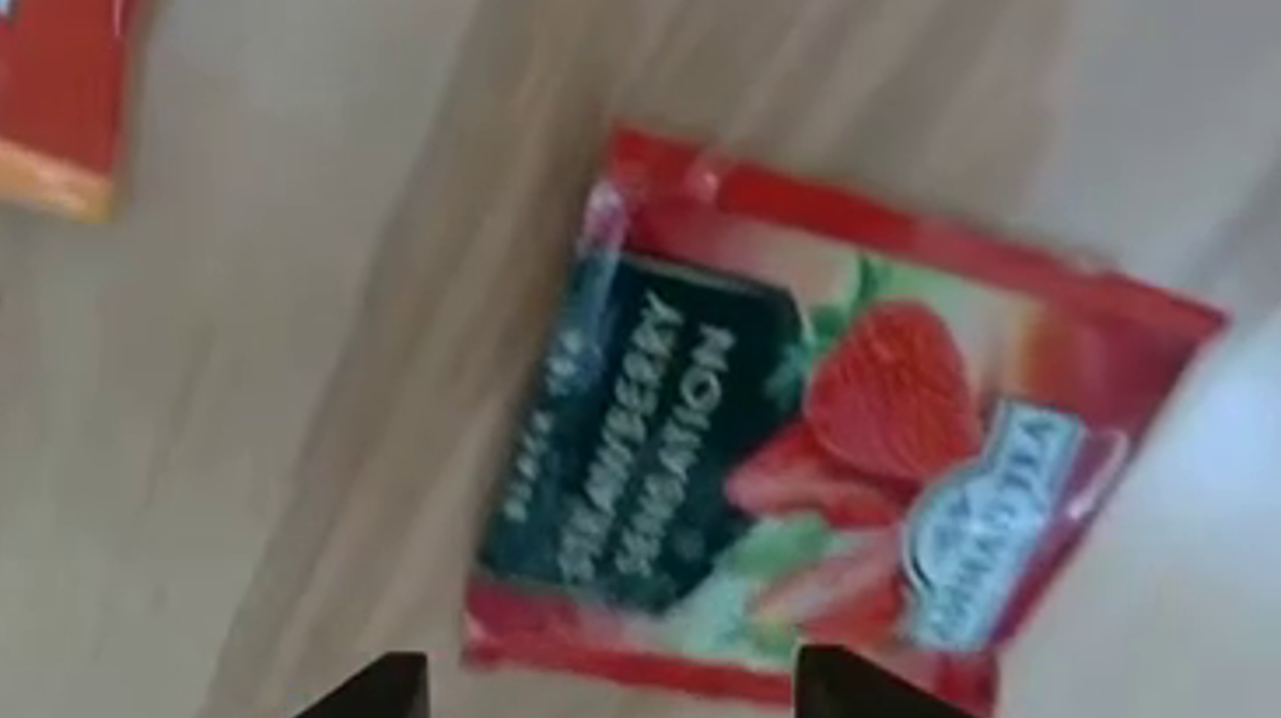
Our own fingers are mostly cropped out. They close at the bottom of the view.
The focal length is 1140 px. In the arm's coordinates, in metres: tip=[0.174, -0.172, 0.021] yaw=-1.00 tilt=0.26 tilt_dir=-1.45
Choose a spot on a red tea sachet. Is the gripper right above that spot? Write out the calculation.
Red tea sachet: pixel (817, 432)
Going straight down, the gripper lands at: (539, 548)
Offset right in the picture ≈ 0.033 m
Offset up in the picture ≈ 0.013 m
Picture right, in the arm's axes = (cos(yaw), sin(yaw)) = (cos(-1.00), sin(-1.00)) = (0.540, -0.841)
Picture up, in the arm's axes = (-sin(yaw), cos(yaw)) = (0.841, 0.540)
Move = offset right × picture right + offset up × picture up = 0.033 × (0.540, -0.841) + 0.013 × (0.841, 0.540) = (0.029, -0.021) m
Target = tip + move = (0.174, -0.172) + (0.029, -0.021) = (0.203, -0.193) m
Length of the move = √(0.029² + (-0.021)²) = 0.036 m
Lined up (within 0.02 m)? 0.036 ≥ 0.02, so no
